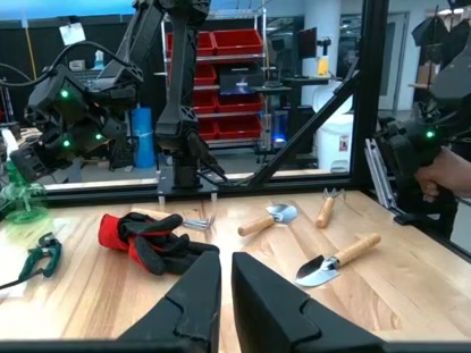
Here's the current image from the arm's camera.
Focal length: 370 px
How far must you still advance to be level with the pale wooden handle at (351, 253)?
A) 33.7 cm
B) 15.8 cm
A) 33.7 cm

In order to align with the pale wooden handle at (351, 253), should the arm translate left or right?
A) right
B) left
A) right

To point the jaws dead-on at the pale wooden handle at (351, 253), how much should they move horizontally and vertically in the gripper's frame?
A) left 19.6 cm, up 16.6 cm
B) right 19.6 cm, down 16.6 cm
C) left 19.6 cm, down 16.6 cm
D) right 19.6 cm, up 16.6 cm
B) right 19.6 cm, down 16.6 cm

